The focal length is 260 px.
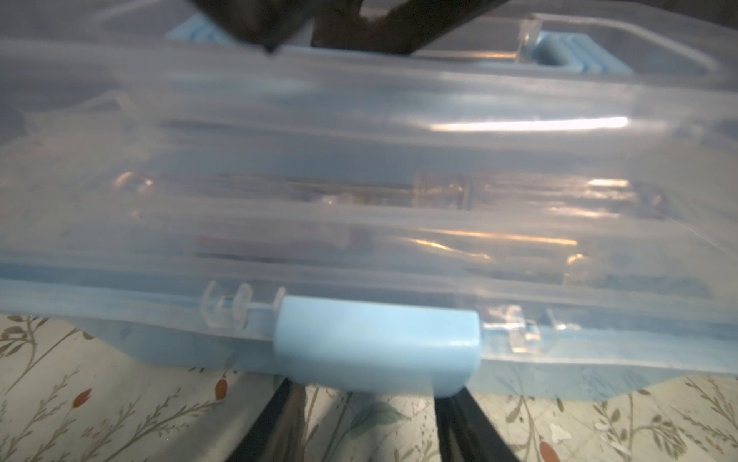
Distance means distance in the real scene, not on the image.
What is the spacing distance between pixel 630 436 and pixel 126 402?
23.5cm

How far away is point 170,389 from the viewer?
0.406 ft

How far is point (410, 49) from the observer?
0.203 feet

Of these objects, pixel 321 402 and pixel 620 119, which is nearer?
pixel 620 119

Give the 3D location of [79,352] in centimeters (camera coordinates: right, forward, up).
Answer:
(-14.9, 13.2, -5.8)

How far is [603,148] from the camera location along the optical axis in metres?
0.065

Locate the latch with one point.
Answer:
[377, 343]

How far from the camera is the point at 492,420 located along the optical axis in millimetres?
122

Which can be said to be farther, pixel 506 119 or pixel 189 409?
pixel 189 409

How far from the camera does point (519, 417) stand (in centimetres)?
12.3

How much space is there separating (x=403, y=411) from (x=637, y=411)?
0.383 feet

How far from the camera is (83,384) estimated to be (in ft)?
0.405

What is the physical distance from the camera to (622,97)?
0.058 m

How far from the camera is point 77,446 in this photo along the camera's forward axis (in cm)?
10.9

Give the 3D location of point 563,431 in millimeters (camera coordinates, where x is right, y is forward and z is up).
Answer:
(90, 120, -87)

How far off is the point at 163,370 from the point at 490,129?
172 millimetres

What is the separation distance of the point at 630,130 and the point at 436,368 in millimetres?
70

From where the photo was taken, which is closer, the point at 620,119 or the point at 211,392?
the point at 620,119
